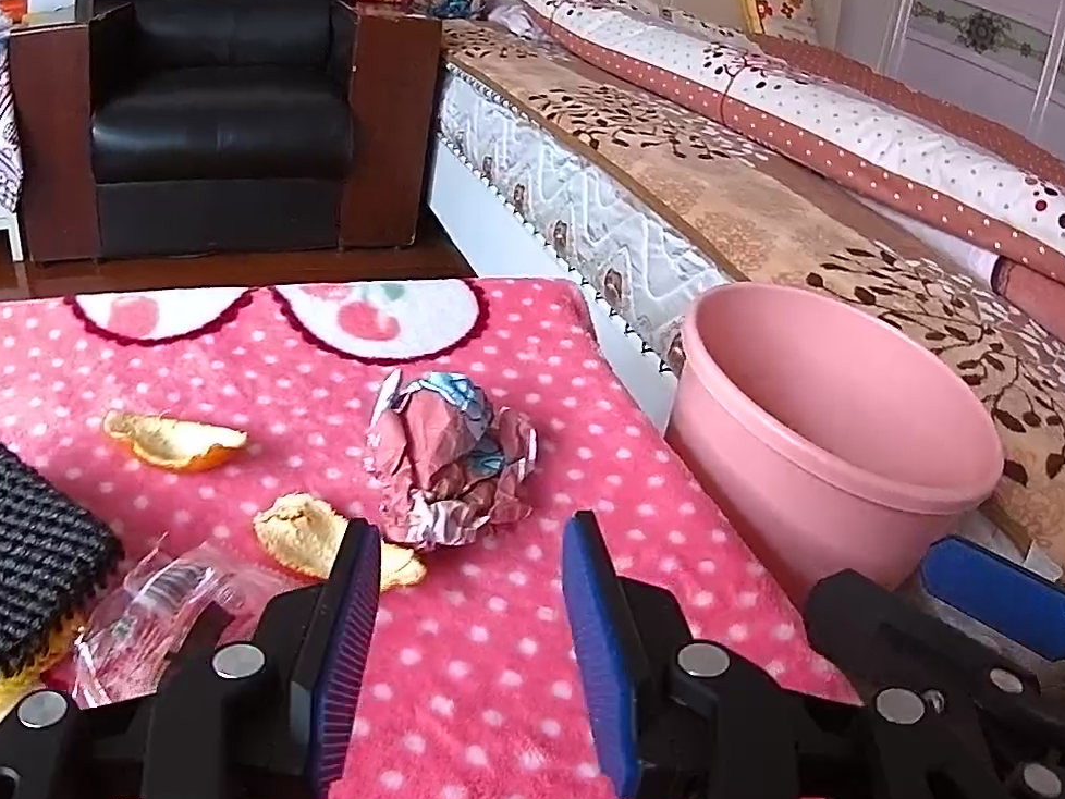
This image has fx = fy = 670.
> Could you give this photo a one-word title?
Tidying
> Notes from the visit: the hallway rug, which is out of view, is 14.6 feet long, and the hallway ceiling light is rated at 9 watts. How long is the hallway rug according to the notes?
14.6 feet
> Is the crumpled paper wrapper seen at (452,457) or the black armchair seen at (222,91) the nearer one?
The crumpled paper wrapper.
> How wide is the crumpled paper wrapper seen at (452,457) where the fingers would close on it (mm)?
74 millimetres.
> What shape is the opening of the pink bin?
The opening of the bin is round.
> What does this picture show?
A gripper reaches over a pink polka-dot cloth scattered with peels, crumpled paper and clear plastic, with a pink bin, a bed and a black armchair around it.
